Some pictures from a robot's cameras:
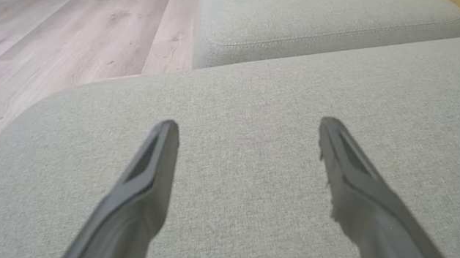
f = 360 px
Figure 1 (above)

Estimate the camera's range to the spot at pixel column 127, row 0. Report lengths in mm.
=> 2327 mm
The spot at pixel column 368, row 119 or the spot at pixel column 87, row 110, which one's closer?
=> the spot at pixel column 368, row 119
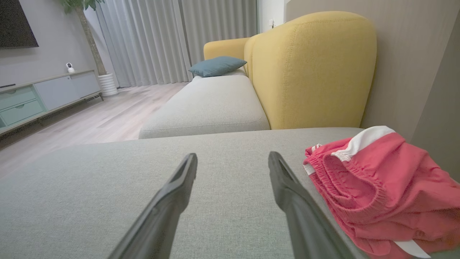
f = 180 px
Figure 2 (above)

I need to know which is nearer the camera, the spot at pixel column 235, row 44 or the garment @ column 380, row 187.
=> the garment @ column 380, row 187
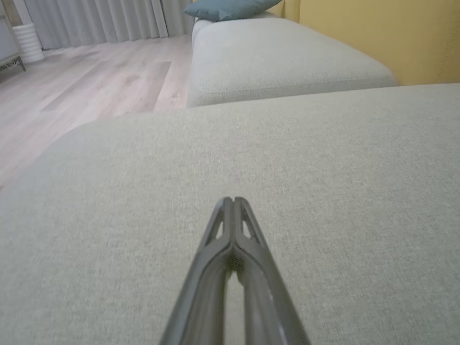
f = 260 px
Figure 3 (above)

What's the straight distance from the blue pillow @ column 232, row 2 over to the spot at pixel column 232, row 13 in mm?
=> 101 mm
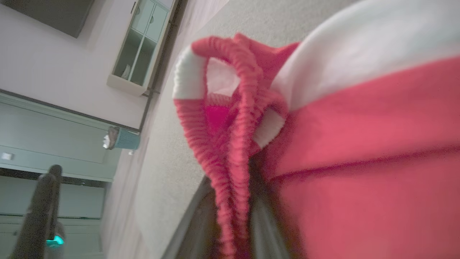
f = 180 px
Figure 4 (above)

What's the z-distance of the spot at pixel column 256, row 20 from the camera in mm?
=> 194 mm
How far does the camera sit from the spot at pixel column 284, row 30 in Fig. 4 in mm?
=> 148 mm
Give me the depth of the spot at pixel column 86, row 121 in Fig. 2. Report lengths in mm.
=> 2014 mm
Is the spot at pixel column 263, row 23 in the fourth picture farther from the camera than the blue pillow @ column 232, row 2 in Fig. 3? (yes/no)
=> no
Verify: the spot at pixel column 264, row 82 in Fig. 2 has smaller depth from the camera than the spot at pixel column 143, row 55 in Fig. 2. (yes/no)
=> yes
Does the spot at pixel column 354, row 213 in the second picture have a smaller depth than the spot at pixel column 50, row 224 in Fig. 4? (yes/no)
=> no
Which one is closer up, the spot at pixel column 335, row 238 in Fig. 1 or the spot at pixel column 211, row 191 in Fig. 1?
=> the spot at pixel column 335, row 238 in Fig. 1
